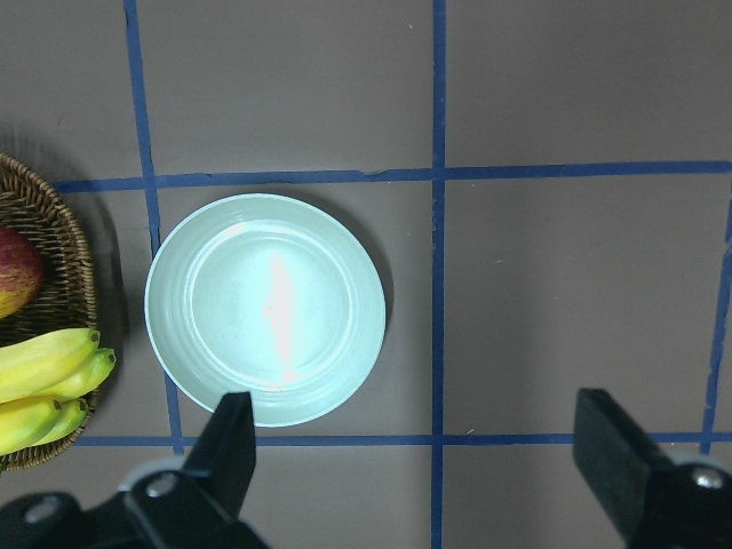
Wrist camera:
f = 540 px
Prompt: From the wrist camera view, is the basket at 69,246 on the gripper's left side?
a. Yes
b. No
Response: a.

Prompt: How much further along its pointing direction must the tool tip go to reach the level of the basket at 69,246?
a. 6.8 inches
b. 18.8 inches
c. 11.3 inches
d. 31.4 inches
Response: c.

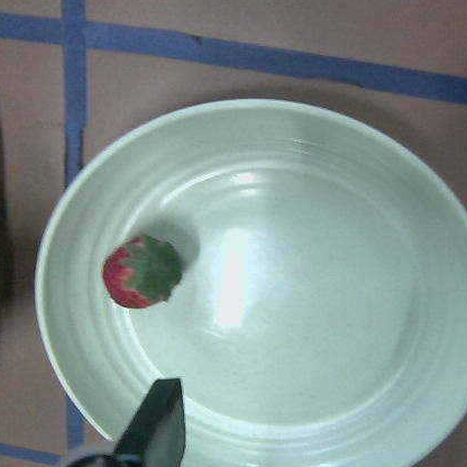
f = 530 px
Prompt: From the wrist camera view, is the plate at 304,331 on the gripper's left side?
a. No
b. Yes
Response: b.

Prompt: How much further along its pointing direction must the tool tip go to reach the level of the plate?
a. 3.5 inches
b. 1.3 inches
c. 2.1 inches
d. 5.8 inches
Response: a.

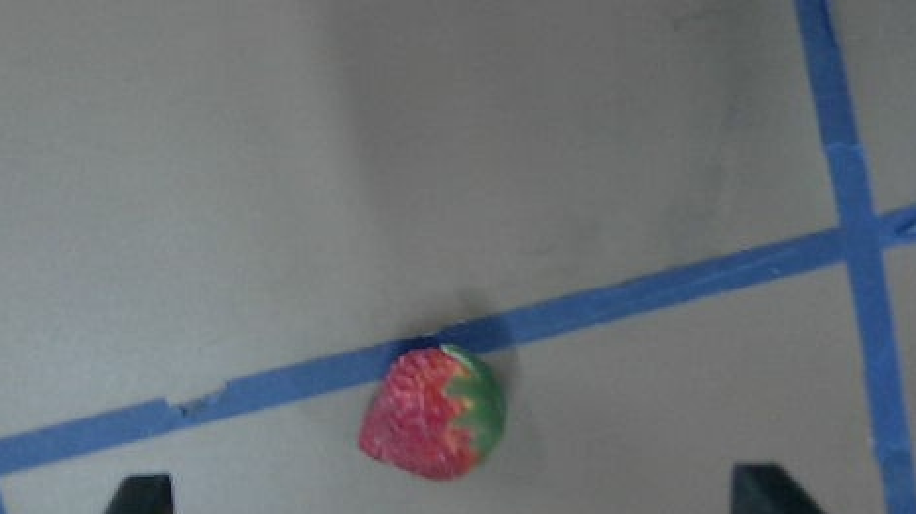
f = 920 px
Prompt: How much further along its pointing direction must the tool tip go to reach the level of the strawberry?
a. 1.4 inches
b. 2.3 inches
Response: b.

